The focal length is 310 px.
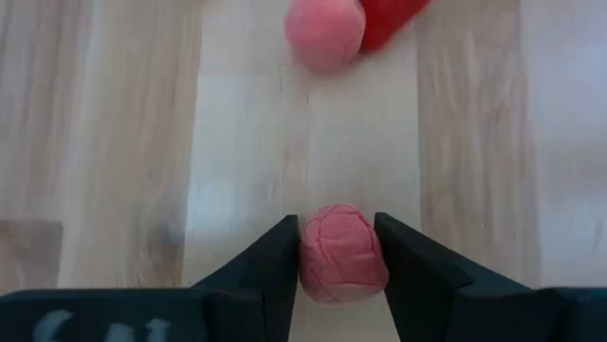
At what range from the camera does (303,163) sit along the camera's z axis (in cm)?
11.8

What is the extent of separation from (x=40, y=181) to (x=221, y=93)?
0.07 metres

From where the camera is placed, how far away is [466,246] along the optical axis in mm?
116

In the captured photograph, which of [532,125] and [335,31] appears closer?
[335,31]

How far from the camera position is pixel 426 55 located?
126mm

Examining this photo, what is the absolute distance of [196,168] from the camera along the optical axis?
0.12 m

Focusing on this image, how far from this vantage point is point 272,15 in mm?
126

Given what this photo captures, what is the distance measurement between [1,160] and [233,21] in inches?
4.04

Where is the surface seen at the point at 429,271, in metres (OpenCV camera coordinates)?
(0.026, 0.021, 0.065)

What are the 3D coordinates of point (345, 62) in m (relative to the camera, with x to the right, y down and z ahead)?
(0.015, -0.043, 0.116)

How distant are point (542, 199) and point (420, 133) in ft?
0.18

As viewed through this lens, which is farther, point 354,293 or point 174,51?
point 174,51

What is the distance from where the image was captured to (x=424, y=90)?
0.12 m

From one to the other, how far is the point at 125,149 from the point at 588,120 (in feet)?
0.61

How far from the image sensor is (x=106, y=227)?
11.2cm

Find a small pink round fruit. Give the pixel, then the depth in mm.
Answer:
(341,256), 87 mm

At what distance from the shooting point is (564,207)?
0.12 meters
